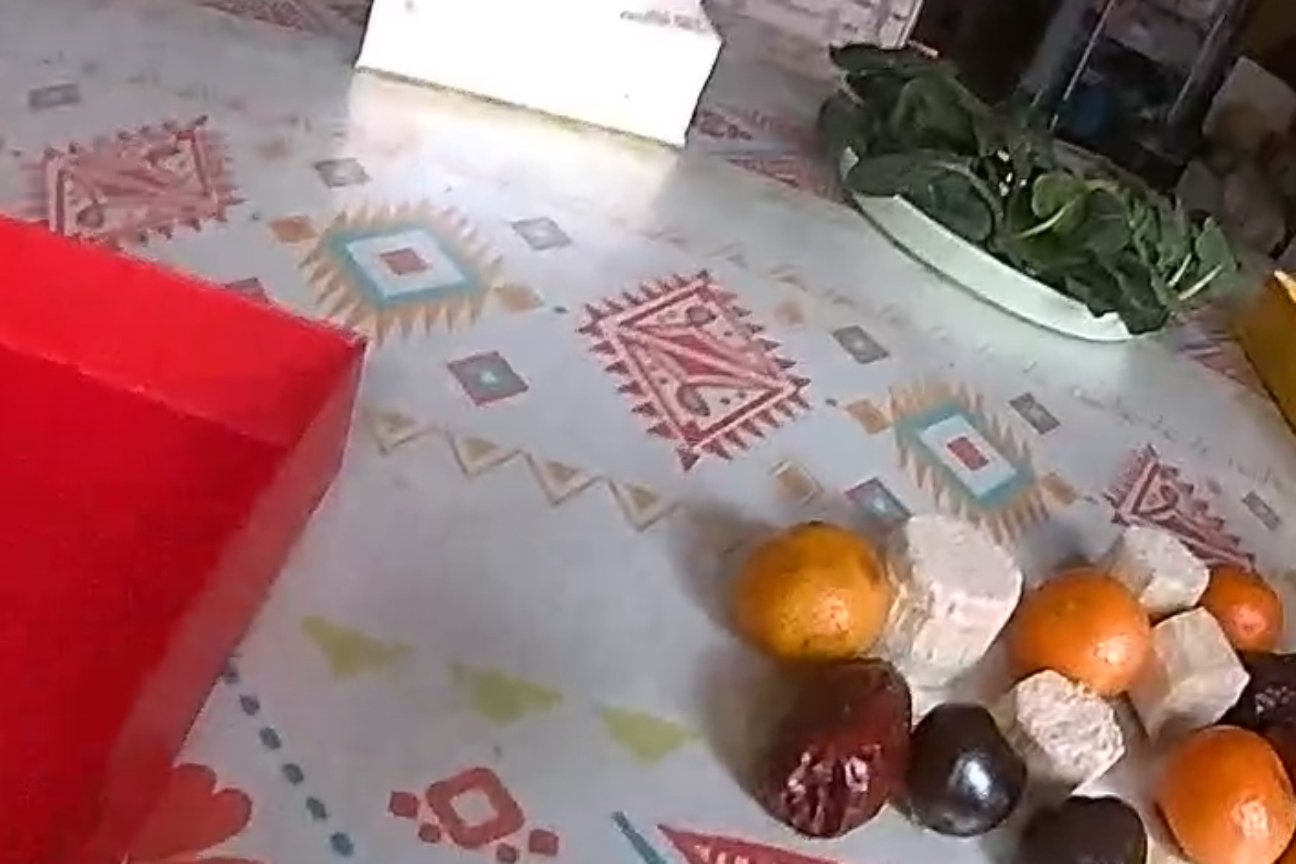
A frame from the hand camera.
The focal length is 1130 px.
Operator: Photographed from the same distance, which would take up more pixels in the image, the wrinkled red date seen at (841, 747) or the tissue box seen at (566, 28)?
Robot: the tissue box
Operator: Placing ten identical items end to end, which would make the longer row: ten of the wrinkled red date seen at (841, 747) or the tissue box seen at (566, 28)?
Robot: the tissue box
